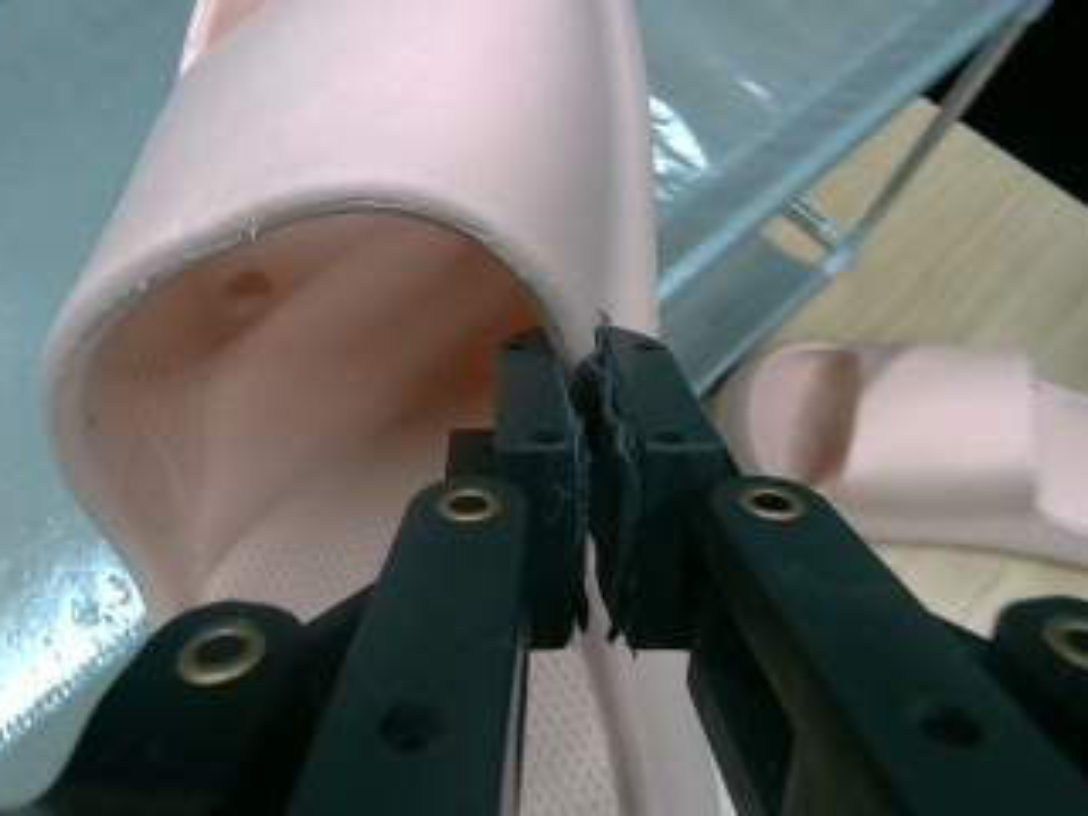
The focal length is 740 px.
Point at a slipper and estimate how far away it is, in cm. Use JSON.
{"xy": [957, 450], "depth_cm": 32.6}
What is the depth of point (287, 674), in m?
0.059
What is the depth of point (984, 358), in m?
0.344
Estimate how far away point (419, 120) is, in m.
0.108
